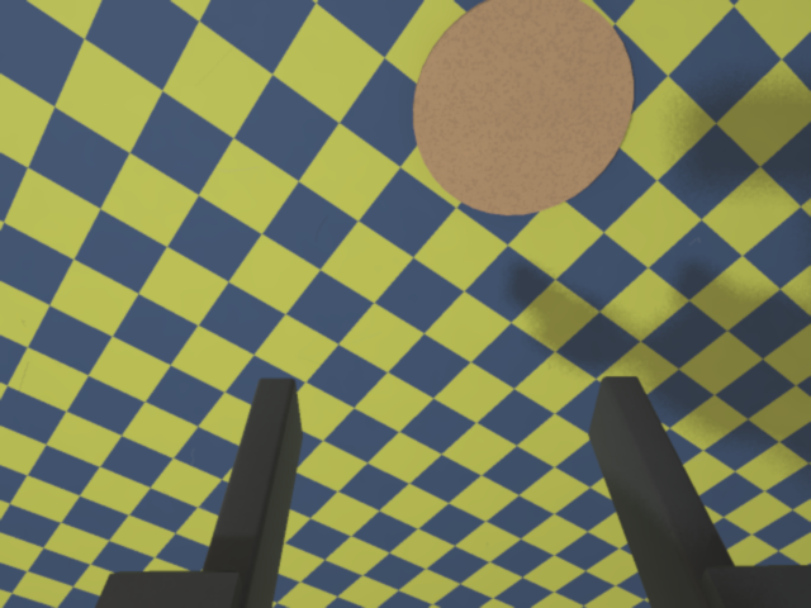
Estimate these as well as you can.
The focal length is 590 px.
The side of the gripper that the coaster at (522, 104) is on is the right.
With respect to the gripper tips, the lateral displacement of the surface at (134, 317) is 139 mm to the left.
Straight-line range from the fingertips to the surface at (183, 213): 180 mm.
